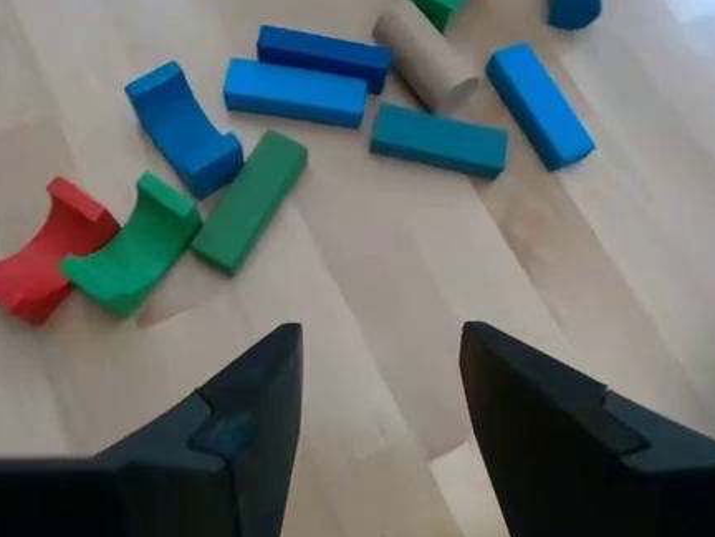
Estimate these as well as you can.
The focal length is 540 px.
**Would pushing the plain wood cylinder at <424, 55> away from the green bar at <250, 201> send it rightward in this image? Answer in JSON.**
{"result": "yes"}

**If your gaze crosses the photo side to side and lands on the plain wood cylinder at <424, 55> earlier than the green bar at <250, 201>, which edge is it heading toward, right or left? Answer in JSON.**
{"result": "left"}

